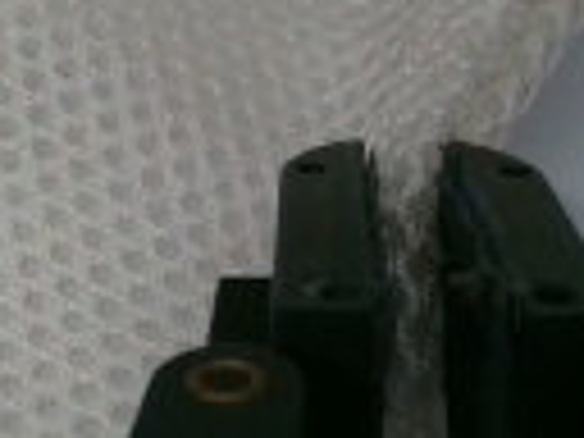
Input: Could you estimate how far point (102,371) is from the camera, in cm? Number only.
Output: 9.8
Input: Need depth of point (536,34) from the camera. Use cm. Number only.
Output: 11.3
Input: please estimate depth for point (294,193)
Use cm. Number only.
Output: 9.4
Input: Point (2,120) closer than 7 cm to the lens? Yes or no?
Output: no
